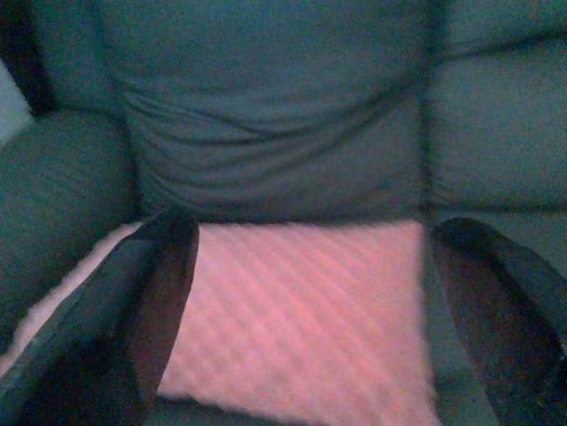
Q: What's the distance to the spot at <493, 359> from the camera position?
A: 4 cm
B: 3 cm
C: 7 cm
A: C
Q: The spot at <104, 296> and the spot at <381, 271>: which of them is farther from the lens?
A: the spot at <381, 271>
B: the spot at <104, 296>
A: A
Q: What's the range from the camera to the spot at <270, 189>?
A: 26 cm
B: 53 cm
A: B
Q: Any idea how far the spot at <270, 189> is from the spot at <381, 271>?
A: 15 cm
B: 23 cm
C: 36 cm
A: B
